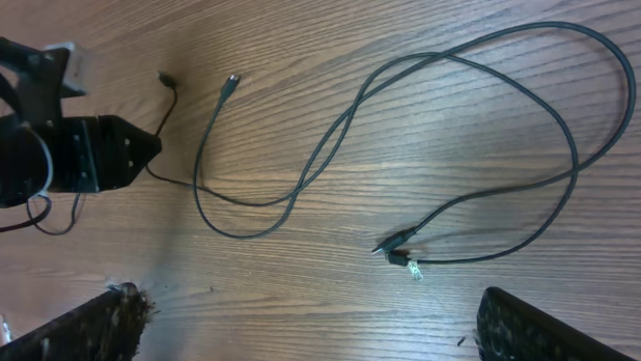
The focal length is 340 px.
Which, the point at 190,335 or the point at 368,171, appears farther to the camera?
the point at 190,335

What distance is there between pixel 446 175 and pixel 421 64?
106 mm

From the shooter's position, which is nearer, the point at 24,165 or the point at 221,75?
the point at 24,165

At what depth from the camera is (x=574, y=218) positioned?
283 millimetres

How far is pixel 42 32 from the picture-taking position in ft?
1.777

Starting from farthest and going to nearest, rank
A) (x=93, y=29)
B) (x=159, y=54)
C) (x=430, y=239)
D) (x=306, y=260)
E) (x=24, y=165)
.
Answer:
(x=93, y=29)
(x=159, y=54)
(x=306, y=260)
(x=430, y=239)
(x=24, y=165)

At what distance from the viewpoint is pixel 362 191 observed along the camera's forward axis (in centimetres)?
35.8

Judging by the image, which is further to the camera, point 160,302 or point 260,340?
point 160,302

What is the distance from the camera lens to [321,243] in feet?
1.287

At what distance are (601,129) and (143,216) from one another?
0.566 metres

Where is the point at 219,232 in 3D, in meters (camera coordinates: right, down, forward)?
(-0.138, 0.071, 0.457)

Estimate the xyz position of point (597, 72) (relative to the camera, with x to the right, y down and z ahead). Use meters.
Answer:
(0.213, -0.083, 0.259)

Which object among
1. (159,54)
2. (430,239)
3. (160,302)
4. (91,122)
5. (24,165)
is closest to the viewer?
(24,165)

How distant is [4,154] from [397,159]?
32.1 cm

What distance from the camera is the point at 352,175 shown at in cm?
36.0

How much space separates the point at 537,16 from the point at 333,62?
178 millimetres

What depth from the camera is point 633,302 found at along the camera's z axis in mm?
277

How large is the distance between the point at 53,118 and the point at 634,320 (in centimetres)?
51.2

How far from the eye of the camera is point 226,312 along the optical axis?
0.480 meters

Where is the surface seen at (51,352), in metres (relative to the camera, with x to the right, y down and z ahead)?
(-0.051, 0.033, 0.063)

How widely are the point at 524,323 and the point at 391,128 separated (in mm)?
272

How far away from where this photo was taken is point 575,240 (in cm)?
28.6

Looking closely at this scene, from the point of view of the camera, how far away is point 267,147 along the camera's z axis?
1.307 feet
